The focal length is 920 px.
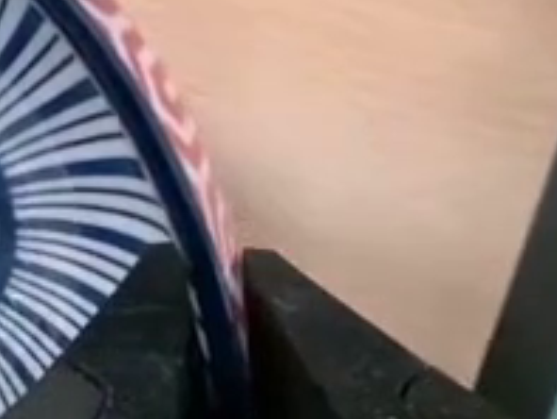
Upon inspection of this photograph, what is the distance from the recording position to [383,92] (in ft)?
0.586

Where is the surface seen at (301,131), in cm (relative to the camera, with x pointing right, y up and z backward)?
(0.4, 1.5, -17.9)

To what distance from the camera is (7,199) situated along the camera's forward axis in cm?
12.8

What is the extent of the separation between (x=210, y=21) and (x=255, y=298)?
100 mm

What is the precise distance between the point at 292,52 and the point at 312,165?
0.023m

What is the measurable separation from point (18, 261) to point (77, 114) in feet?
0.086

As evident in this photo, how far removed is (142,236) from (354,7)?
0.259ft

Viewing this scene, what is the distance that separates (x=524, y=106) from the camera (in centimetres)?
17.7

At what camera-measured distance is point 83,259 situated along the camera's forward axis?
128 mm

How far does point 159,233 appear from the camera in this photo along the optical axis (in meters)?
0.122

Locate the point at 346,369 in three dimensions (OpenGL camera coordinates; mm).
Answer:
(5, -13, -77)

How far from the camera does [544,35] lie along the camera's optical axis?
0.178 meters

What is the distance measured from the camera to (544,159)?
17.6cm

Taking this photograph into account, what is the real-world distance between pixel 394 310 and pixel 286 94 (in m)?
0.045

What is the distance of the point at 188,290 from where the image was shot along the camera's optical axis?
0.092 m

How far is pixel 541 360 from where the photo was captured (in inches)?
5.81

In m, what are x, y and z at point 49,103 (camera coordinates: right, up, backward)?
(-0.031, 0.014, -0.120)
